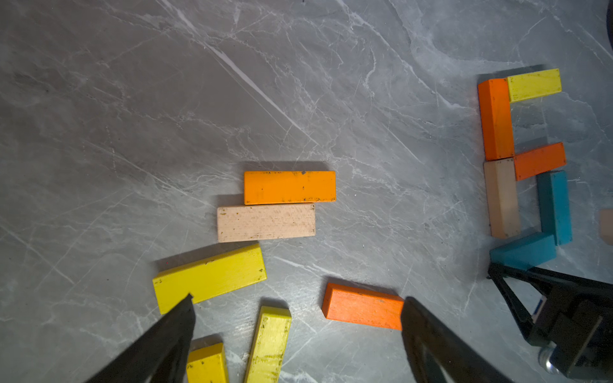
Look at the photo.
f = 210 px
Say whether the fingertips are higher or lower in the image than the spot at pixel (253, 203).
lower
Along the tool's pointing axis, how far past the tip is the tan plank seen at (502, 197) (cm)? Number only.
16.3
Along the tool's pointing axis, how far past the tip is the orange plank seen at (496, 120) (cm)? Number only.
20.0
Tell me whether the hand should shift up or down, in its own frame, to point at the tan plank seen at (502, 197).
down
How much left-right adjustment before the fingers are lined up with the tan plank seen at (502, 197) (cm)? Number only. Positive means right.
24.4
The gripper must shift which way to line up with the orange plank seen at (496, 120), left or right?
right
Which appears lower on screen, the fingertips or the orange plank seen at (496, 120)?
the fingertips
